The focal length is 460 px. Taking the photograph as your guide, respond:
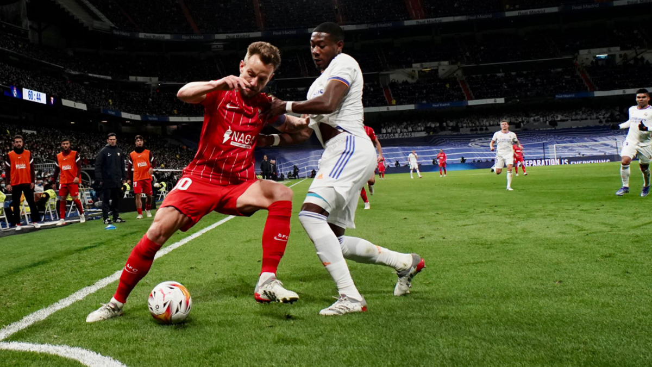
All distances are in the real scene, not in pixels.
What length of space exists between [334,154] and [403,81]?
171ft

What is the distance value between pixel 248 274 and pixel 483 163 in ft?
130

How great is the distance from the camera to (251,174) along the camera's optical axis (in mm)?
4199

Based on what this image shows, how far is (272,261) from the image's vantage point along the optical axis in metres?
3.69

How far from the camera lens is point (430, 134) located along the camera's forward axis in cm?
5112

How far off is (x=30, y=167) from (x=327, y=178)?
11332mm

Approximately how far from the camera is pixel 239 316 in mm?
3297

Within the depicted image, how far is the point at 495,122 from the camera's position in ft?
169

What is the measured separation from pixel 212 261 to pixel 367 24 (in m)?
48.5

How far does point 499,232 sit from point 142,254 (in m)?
5.23

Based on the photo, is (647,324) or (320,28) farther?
(320,28)

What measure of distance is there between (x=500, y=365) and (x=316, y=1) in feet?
181

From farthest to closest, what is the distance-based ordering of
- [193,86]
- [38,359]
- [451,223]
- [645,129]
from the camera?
[645,129] > [451,223] > [193,86] > [38,359]

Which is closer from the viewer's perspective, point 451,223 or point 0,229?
point 451,223

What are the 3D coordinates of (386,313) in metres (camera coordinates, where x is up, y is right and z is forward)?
(-0.92, 0.43, 3.23)

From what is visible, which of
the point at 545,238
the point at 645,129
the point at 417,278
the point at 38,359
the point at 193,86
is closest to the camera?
the point at 38,359

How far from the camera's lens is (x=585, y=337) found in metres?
2.53

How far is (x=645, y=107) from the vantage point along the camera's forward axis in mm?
10781

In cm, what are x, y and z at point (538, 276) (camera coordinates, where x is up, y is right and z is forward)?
(-83, 190, 409)

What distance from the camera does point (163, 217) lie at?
3.55 m

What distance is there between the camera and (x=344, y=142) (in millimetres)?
3543

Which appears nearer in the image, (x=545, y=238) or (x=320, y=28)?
(x=320, y=28)

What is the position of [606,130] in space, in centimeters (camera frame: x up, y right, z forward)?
(535, 2851, 4641)
